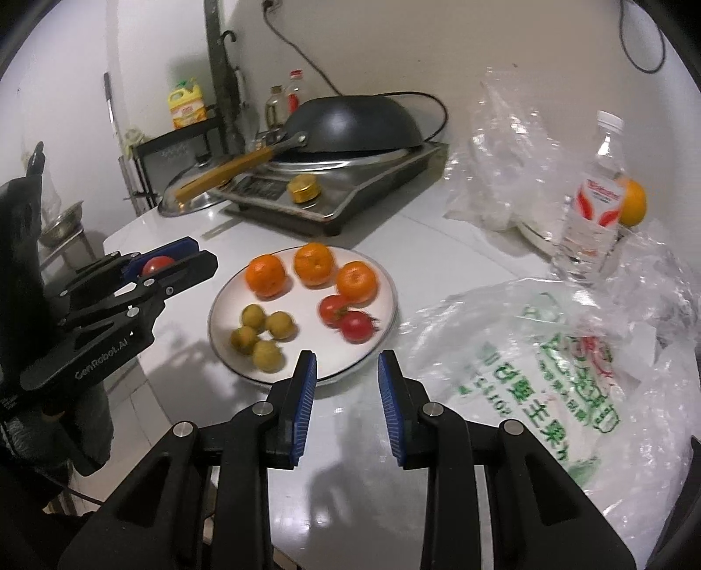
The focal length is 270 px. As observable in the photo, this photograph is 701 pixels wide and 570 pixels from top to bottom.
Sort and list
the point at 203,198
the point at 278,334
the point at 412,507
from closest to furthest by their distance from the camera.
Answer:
1. the point at 412,507
2. the point at 278,334
3. the point at 203,198

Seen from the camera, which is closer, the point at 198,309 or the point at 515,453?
the point at 515,453

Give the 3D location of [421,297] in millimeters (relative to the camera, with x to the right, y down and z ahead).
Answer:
(80, 12, 281)

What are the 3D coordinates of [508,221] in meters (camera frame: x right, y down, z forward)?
(0.241, -0.097, 0.343)

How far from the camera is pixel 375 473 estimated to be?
0.151 m

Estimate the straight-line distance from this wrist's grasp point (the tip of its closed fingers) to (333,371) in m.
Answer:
0.087

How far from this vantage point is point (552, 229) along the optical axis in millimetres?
282

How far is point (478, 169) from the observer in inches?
11.79

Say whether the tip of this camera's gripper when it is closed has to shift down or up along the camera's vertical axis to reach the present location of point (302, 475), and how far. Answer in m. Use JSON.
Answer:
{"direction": "down", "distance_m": 0.096}

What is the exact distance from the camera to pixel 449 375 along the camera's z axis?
0.194 m

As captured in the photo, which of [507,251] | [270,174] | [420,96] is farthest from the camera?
[420,96]

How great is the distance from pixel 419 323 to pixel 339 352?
3.07 inches

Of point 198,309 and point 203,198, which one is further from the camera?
point 203,198

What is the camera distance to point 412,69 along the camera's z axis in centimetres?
47.6

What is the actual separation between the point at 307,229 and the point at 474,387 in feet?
1.012

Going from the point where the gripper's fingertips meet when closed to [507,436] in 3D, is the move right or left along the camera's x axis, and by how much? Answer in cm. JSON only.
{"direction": "right", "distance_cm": 4.7}

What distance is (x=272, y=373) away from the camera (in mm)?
210

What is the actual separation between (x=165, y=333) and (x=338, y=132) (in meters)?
0.401

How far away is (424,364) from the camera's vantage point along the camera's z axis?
0.610ft

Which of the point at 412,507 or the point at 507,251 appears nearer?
the point at 412,507

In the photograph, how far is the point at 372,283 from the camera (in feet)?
0.829

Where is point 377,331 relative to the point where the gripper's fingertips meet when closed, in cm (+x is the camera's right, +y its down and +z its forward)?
(2.5, 0.2, 9.6)

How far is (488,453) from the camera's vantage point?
0.062 m

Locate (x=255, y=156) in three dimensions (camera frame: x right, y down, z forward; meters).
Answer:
(-0.155, -0.218, 0.399)

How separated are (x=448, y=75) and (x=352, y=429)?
0.675 metres

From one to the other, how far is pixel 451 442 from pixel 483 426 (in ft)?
0.060

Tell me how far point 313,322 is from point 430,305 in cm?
11.9
